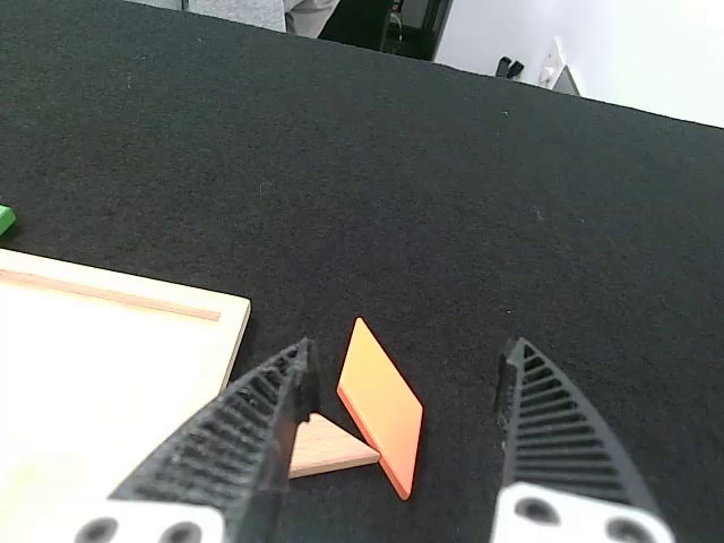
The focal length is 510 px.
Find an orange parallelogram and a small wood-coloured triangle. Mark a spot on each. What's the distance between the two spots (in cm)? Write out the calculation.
Orange parallelogram: at (379, 408), depth ≈ 19.0 cm
Small wood-coloured triangle: at (329, 447), depth ≈ 18.2 cm
Offset in the image plane ≈ 2.1 cm
Depth offset = 19.0 - 18.2 = 0.8 cm
Distance = √(offset in the image plane² + depth offset²) = √(2.1² + 0.8²) = 2.2 cm
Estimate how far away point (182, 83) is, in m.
0.316
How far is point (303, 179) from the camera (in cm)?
27.6
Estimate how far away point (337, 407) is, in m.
0.196
